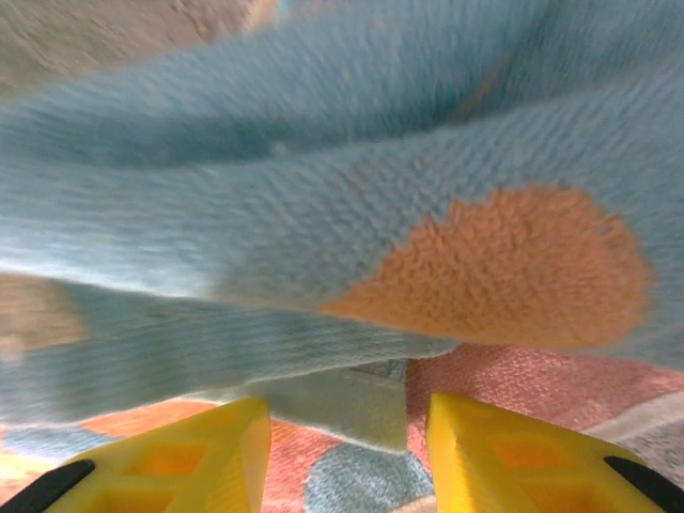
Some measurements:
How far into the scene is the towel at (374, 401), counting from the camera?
4.0 in.
